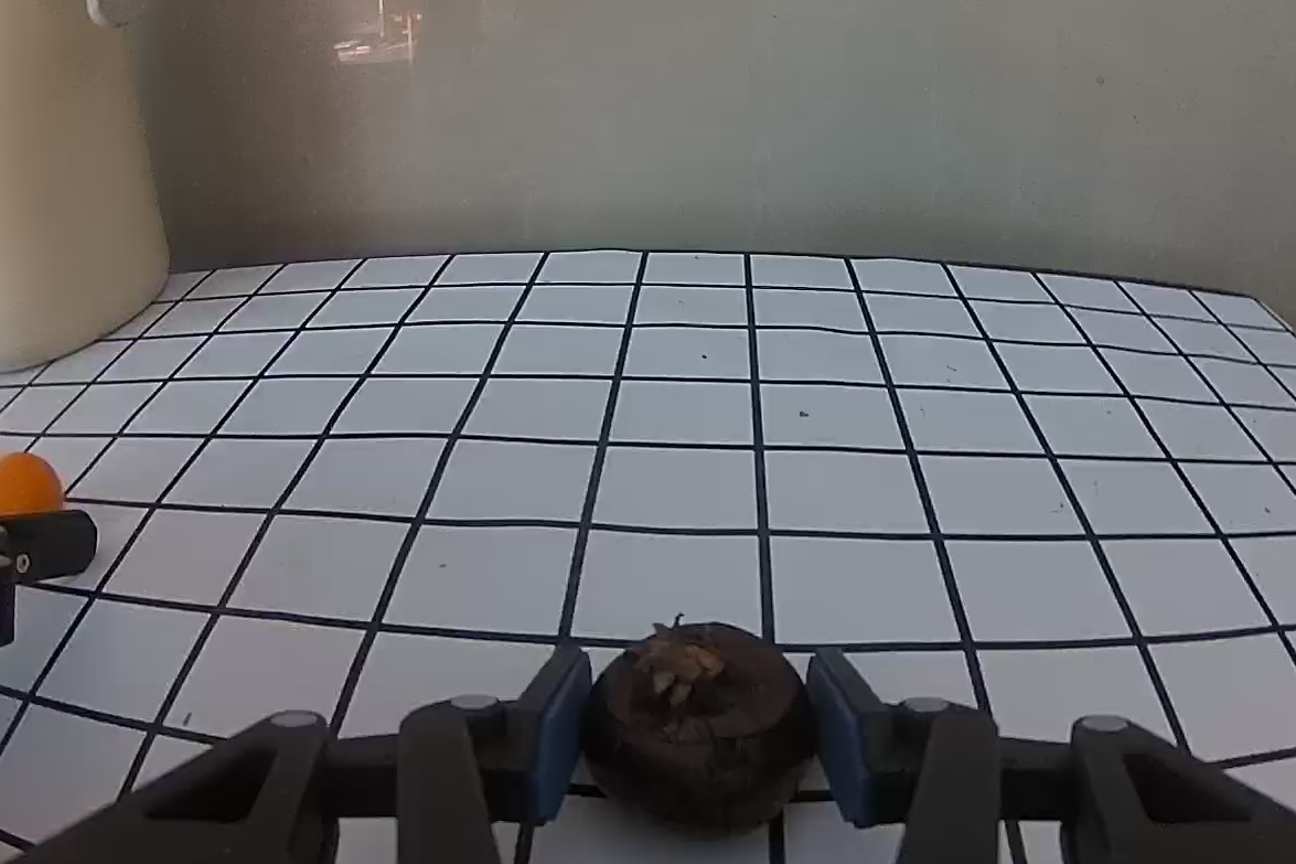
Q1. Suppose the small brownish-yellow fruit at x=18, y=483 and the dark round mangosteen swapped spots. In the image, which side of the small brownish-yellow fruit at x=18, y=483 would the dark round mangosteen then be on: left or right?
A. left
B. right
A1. A. left

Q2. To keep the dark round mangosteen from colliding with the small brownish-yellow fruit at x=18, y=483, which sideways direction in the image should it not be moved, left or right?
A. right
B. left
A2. B. left

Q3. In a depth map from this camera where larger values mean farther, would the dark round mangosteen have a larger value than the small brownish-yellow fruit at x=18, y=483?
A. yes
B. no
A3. B. no

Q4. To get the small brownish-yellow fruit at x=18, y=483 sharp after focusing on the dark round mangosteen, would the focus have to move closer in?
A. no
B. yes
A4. A. no

